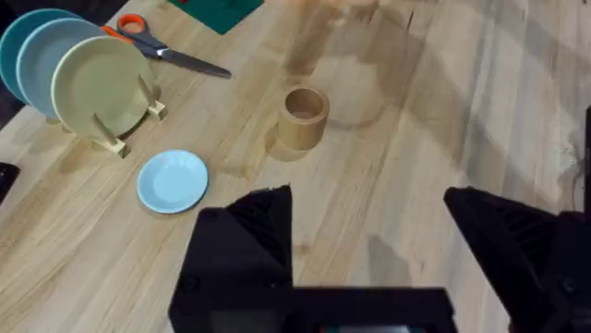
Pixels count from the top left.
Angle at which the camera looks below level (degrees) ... 63
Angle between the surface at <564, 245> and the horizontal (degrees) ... 35
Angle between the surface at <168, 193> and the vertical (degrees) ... 88
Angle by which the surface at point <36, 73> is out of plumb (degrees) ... 10
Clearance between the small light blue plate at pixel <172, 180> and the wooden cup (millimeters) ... 93
